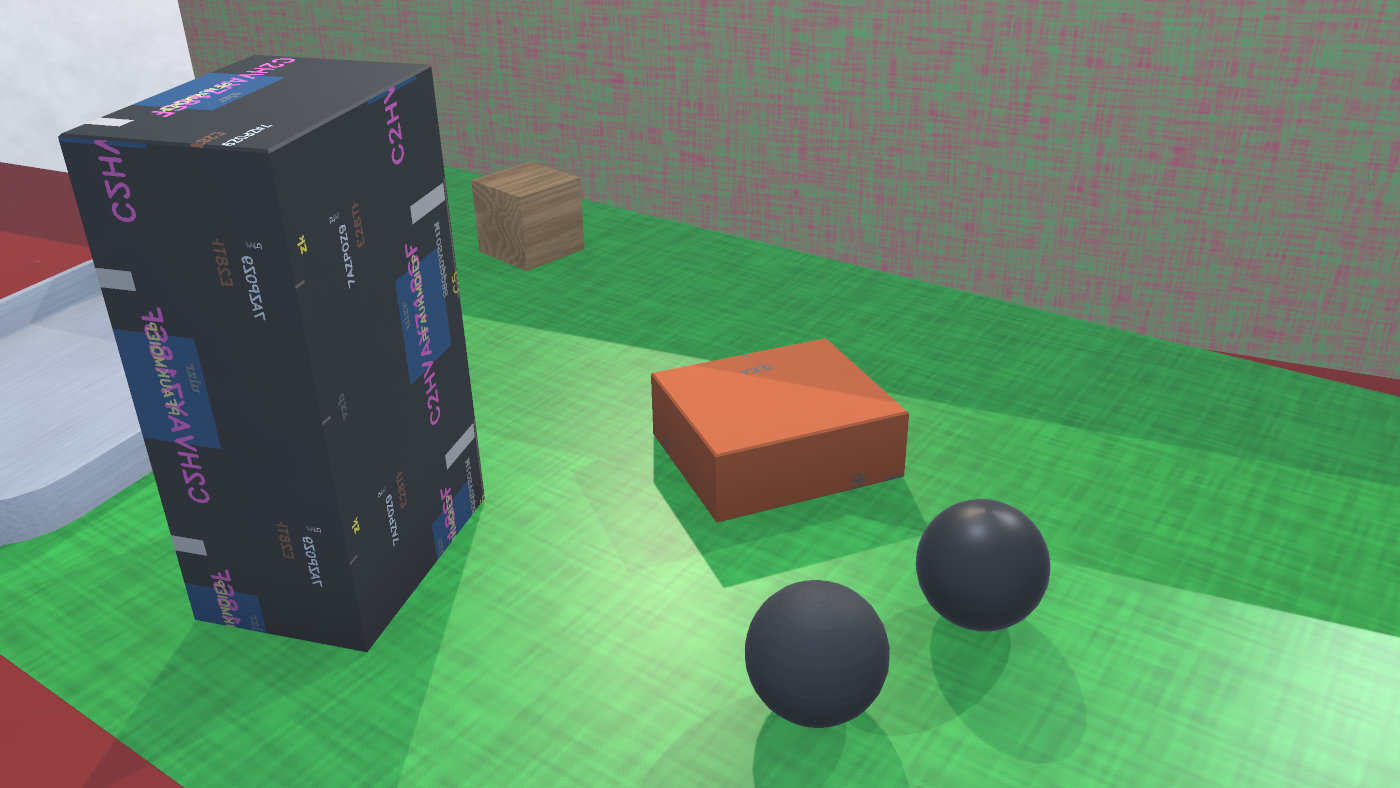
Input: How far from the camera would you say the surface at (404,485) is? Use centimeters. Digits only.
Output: 40.0
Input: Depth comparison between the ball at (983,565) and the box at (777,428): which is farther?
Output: box
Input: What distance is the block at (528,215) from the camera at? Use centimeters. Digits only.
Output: 64.9
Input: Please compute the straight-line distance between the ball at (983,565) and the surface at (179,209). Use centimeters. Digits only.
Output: 25.5
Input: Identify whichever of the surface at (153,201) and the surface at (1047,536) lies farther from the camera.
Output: surface at (1047,536)
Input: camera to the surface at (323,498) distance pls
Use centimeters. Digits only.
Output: 36.0
